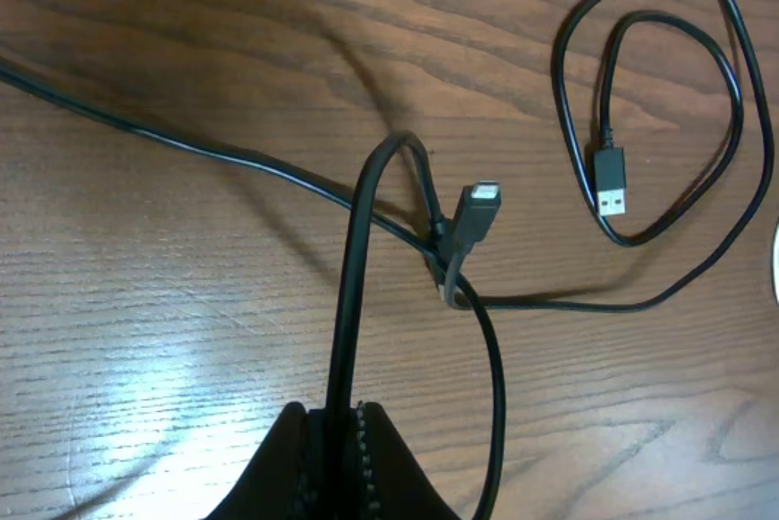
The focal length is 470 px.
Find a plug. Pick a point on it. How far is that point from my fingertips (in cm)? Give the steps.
Where the fingertips would meet: at (329, 430), depth ≈ 9.5 cm
Plug: at (610, 155), depth ≈ 23.5 cm
Ahead = object depth - fingertip depth = 23.5 - 9.5 = 14.0 cm
Right of the fingertips ≈ 13.9 cm
Down from the fingertips ≈ -8.8 cm
Straight-line distance = √(ahead² + right² + down²) = √(14.0² + 13.9² + (-8.8)²) = 21.6 cm
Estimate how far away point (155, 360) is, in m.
0.178
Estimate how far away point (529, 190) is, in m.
0.231
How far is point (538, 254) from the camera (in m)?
0.239
